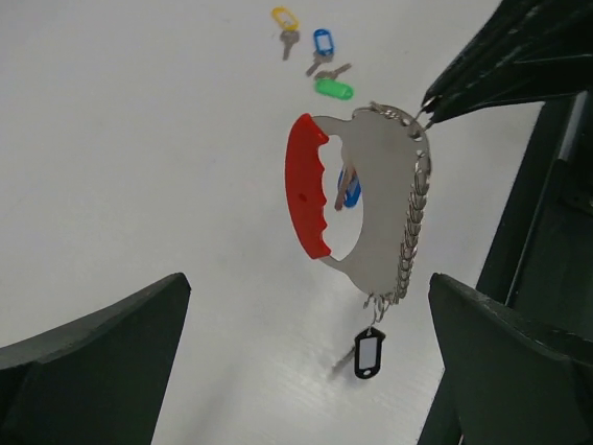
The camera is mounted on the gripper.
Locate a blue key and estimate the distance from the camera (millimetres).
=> (322, 44), 532 millimeters
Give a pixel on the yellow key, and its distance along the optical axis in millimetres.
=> (283, 21), 553 millimeters
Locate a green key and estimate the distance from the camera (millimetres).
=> (334, 87), 498 millimeters
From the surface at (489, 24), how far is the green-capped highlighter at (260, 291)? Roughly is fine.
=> Green-capped highlighter not visible
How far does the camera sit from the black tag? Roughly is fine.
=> 335 millimeters
